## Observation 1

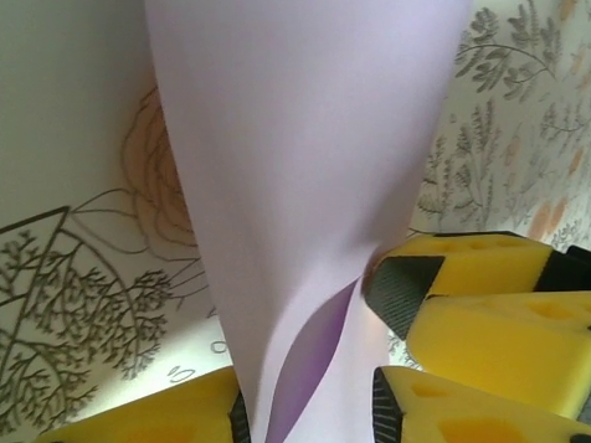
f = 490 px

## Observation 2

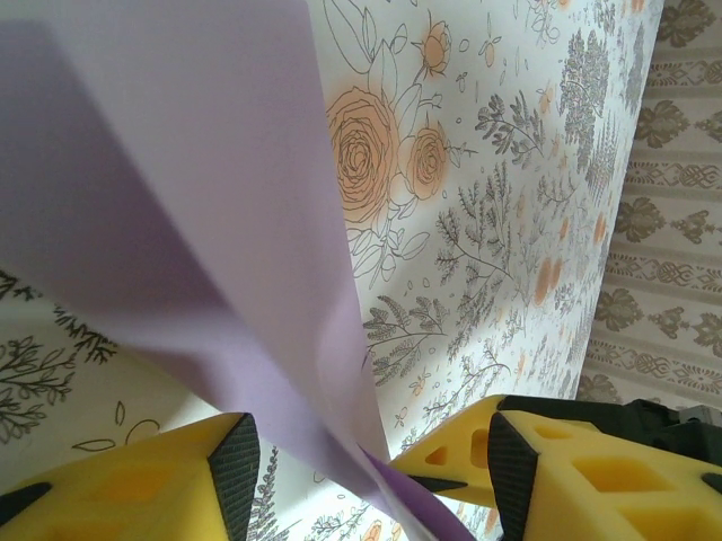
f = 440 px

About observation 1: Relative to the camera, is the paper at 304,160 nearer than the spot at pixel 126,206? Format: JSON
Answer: {"value": false}
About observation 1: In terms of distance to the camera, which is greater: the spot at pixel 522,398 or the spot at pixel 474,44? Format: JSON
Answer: {"value": "spot at pixel 474,44"}
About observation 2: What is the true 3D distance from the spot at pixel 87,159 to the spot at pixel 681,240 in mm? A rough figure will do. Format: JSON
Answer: {"value_mm": 738}
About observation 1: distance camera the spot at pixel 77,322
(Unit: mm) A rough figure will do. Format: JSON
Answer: {"value_mm": 83}
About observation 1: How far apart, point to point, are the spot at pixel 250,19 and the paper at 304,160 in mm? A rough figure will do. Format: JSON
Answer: {"value_mm": 33}
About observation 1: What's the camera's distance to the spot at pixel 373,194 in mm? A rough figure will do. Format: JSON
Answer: {"value_mm": 129}
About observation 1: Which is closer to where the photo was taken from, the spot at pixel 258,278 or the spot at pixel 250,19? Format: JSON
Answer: {"value": "spot at pixel 250,19"}
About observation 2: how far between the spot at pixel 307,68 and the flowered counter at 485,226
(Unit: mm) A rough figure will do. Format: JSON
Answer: {"value_mm": 140}
